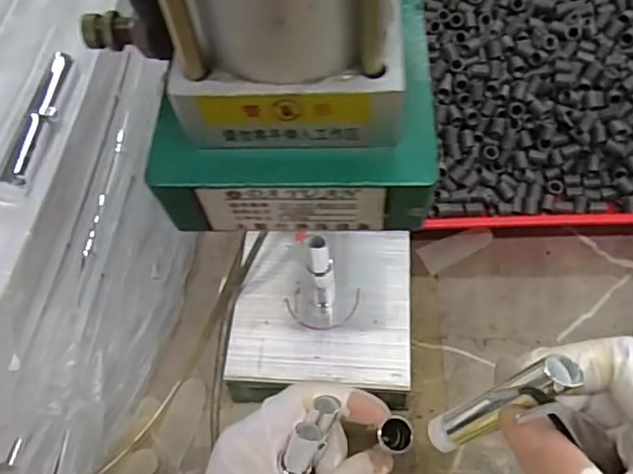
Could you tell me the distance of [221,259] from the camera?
46.6 cm

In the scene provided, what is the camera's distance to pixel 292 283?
39.8 centimetres

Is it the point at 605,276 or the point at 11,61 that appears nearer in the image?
the point at 11,61

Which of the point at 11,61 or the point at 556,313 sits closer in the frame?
the point at 11,61

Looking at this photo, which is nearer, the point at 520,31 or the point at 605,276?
the point at 605,276

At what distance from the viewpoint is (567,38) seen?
1.566 ft

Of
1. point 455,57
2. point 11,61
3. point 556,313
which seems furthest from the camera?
point 455,57

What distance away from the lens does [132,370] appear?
40.4 centimetres

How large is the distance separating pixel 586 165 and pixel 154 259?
357mm

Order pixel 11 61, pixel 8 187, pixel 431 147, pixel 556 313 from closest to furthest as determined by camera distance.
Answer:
pixel 431 147, pixel 8 187, pixel 11 61, pixel 556 313

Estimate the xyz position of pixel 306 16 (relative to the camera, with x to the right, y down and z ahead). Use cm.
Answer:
(-0.3, -6.1, 15.6)

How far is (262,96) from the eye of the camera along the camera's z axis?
17.6 centimetres

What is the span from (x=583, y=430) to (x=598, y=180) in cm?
30.7

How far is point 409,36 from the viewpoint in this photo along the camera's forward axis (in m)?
0.218

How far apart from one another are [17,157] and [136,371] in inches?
6.95

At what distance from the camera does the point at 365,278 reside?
39.5cm

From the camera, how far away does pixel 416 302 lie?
0.439 meters

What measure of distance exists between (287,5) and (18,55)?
0.264 m

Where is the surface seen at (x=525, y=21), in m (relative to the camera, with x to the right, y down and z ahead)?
(0.181, -0.187, 0.489)

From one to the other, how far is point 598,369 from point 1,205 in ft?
0.928

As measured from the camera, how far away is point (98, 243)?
0.405 metres

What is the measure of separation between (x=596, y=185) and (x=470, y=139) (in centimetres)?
11.1

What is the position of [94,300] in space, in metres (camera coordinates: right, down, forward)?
(-0.154, 0.044, 0.392)
